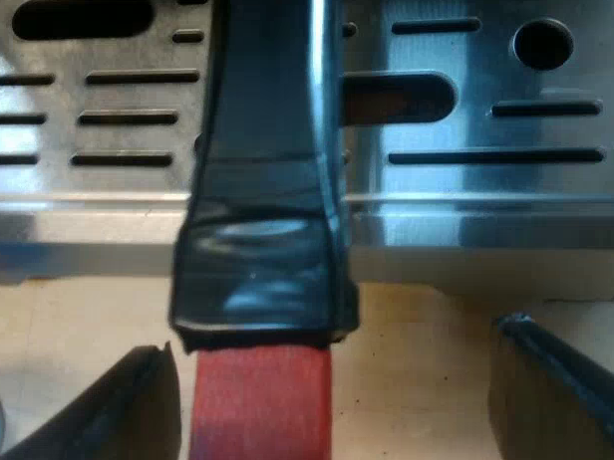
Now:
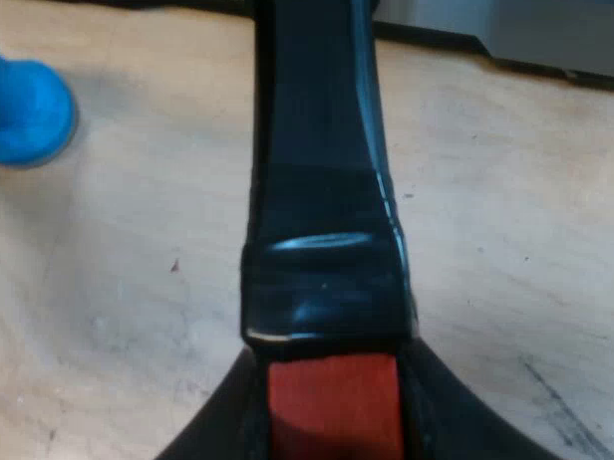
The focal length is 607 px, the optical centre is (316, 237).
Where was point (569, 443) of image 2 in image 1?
out of view
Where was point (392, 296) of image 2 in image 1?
on the gripper
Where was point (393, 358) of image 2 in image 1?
on the gripper
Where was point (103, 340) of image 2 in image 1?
out of view
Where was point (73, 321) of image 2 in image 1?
out of view
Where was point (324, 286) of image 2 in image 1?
moved
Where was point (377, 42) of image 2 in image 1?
hidden
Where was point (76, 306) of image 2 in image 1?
out of view
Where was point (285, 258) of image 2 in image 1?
moved
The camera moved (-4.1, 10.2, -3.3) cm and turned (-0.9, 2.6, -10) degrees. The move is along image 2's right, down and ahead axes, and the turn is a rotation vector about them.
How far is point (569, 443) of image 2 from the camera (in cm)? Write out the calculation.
Same point in image 1: out of view, so can't triangulate
Depth by eye ≈ 23.4 cm
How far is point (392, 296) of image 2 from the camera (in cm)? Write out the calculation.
Same point in image 1: it moves with the camera, so can't triangulate
Depth by eye ≈ 8.8 cm
